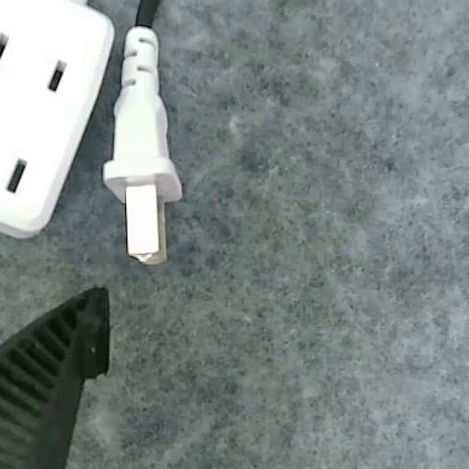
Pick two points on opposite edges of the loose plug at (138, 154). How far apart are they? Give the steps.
Physical size ≈ 4.5 cm
Endpoints: (123, 63), (156, 263)
Apparent size = √((156 - 123)² + (263 - 63)²) = 203 px
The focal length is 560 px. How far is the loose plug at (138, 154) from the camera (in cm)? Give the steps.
Distance from the camera = focal length · physical size / apparent size = 560 · 4.5 / 203 = 12.4 cm
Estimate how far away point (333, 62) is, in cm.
14.6
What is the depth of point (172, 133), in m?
0.135
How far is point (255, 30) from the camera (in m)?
0.141
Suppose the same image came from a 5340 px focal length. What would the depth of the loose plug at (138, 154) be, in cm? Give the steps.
Distance from the camera = focal length · physical size / apparent size = 5340 · 4.5 / 203 = 118.4 cm
